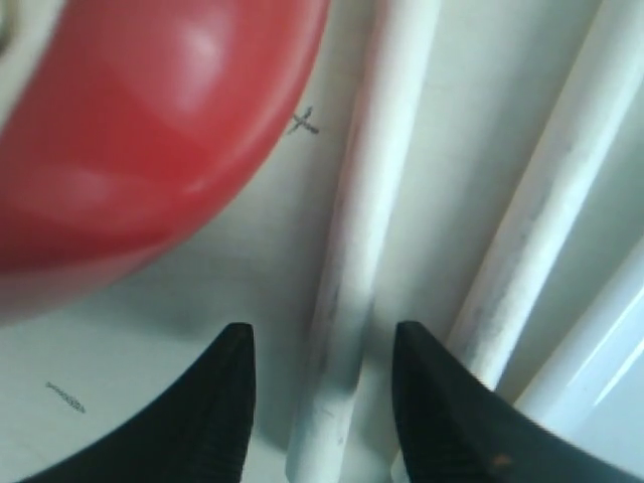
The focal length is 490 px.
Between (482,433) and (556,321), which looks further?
(556,321)

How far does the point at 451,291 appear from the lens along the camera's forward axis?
0.13 metres

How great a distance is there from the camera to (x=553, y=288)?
0.12 meters

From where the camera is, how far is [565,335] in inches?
4.82

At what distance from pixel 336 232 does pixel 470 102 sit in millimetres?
45

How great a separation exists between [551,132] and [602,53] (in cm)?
2.0

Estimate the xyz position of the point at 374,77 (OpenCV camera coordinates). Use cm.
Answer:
(1.3, -3.4, 11.7)

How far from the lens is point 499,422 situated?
0.08m

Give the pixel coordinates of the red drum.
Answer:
(151, 130)

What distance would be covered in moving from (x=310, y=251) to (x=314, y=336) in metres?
0.02

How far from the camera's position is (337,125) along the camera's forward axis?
12.4 centimetres

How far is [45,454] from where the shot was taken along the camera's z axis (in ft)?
0.49

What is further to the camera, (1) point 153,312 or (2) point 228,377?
(1) point 153,312

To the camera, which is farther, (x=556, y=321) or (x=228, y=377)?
(x=556, y=321)

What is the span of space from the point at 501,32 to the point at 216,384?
0.10 m

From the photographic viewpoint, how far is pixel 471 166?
0.12 metres

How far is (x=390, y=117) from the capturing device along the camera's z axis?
117mm

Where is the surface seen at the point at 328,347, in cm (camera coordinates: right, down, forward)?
(0.2, 3.1, 12.5)
